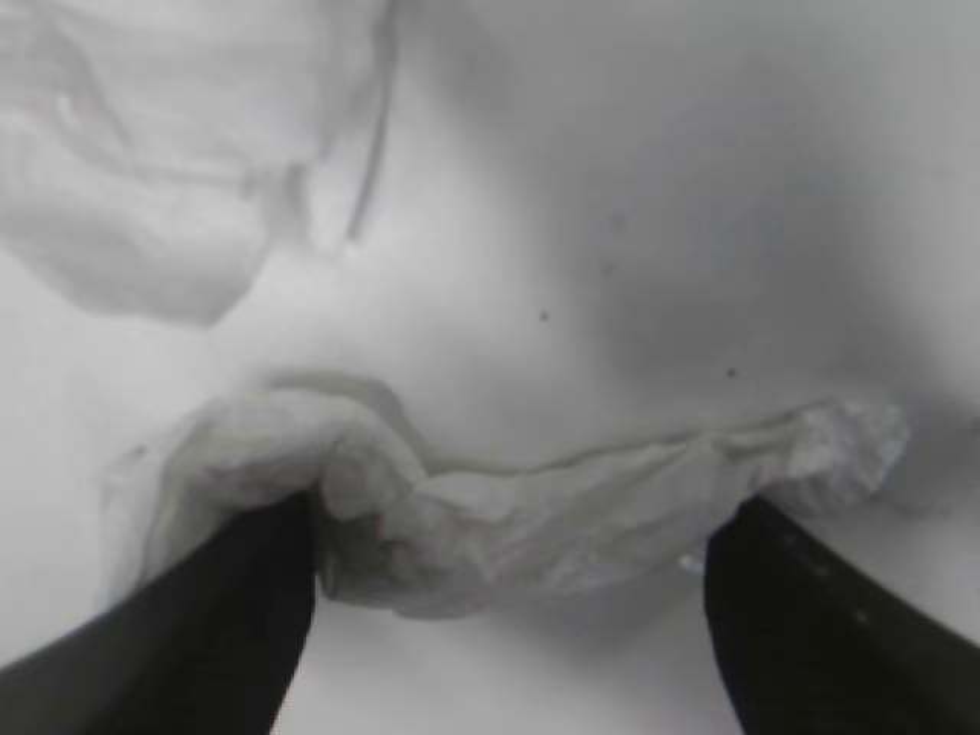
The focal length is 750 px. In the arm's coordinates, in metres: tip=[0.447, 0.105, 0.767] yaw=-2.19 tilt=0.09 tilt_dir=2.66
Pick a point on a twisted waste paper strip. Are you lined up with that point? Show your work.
Twisted waste paper strip: at (581, 499)
Going straight down, the gripper lands at: (508, 548)
Error right in the image ≈ 0.011 m
Error up in the image ≈ 0.012 m
Image right, in the arm's axes = (cos(yaw), sin(yaw)) = (cos(-2.19), sin(-2.19)) = (-0.580, -0.814)
Image up, in the arm's axes = (-sin(yaw), cos(yaw)) = (0.814, -0.580)
Move = error right * image right + error up * image up = 0.011 * (-0.580, -0.814) + 0.012 * (0.814, -0.580) = (0.003, -0.016) m
Target = tip + move = (0.447, 0.105) + (0.003, -0.016) = (0.450, 0.089) m
Length of the move = sqrt(0.003^2 + (-0.016)^2) = 0.016 m
Lined up (within 0.02 m)? 0.016 < 0.02, so yes
